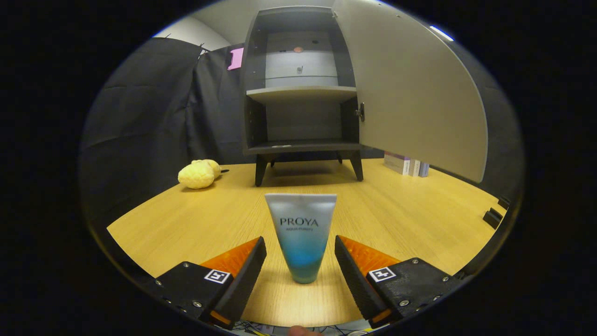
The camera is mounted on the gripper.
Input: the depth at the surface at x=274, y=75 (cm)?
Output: 56.4 centimeters
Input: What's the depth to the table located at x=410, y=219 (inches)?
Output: 9.1 inches
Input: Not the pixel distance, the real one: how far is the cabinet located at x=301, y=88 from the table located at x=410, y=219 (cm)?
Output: 44.5 centimeters
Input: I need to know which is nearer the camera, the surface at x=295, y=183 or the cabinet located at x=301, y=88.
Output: the cabinet located at x=301, y=88
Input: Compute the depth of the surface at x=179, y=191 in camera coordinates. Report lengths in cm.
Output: 42.2 centimeters
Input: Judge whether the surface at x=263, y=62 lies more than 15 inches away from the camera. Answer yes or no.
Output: yes
